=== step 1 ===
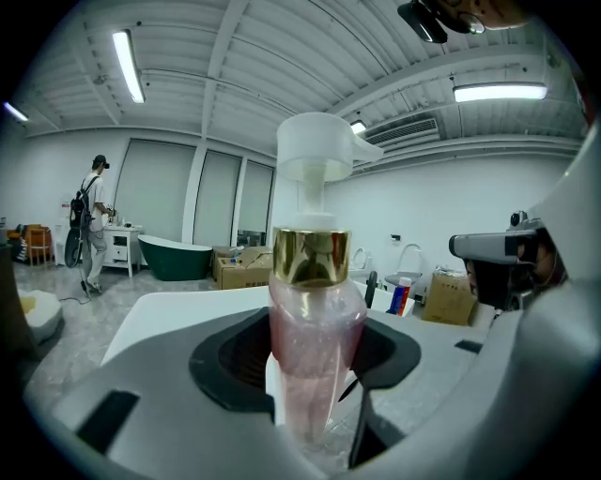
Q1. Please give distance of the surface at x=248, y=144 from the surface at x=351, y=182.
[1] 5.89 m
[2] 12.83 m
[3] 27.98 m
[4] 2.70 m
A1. 4

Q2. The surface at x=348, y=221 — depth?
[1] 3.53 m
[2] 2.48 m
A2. 1

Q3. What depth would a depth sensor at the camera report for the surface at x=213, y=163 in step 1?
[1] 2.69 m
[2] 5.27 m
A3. 1

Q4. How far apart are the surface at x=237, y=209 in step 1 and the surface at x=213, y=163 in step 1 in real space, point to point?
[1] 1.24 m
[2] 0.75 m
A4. 1

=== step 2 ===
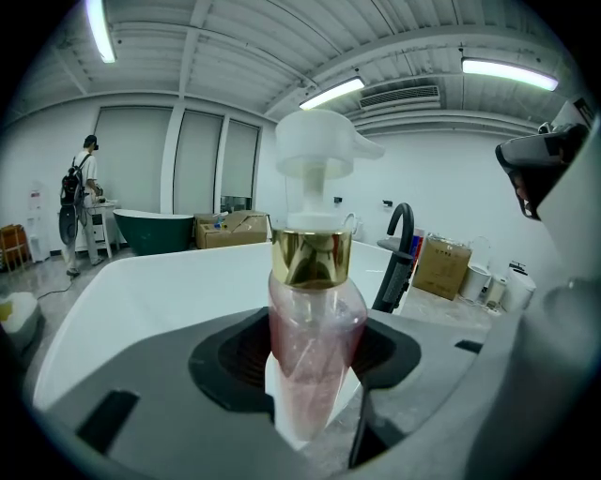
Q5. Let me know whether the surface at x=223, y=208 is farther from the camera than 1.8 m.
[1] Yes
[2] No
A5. 1

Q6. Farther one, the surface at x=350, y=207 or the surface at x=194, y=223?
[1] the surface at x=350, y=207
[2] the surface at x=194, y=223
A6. 1

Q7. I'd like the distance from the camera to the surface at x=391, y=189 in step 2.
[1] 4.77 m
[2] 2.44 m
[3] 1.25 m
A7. 2

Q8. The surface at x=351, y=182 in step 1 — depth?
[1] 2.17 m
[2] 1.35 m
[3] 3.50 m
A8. 3

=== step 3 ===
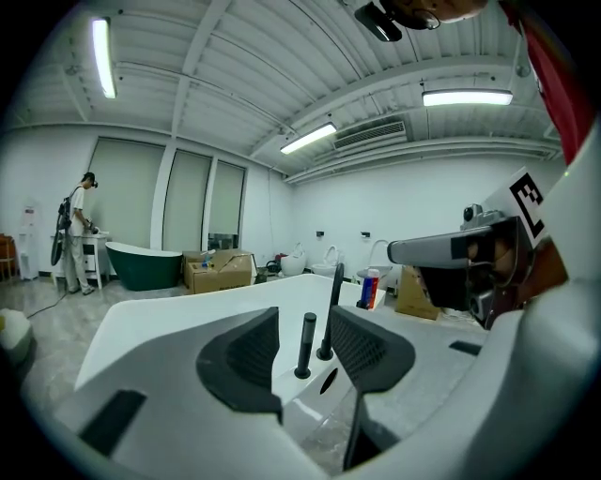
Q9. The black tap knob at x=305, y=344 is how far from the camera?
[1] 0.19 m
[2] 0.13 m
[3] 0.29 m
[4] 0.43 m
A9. 3

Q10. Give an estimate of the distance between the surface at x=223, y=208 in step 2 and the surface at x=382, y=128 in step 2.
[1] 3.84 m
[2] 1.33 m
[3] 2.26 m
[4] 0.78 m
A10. 1

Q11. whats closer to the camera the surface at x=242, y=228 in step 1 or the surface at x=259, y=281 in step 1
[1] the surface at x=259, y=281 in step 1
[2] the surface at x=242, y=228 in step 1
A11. 1

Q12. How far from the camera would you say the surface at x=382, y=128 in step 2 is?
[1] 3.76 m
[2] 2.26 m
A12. 2

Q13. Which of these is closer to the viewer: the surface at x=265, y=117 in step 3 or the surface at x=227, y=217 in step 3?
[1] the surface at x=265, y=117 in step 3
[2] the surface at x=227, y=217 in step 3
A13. 1

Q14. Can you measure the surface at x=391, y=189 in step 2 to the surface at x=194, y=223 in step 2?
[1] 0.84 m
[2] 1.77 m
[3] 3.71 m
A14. 3

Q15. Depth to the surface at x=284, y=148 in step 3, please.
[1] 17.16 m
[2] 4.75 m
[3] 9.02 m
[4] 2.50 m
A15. 4

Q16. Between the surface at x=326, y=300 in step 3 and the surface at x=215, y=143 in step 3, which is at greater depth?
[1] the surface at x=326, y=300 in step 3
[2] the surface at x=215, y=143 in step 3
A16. 2

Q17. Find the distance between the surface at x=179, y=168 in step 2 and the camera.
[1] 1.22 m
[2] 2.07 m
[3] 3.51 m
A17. 2

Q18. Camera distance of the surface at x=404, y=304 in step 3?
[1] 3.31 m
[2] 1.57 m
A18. 2

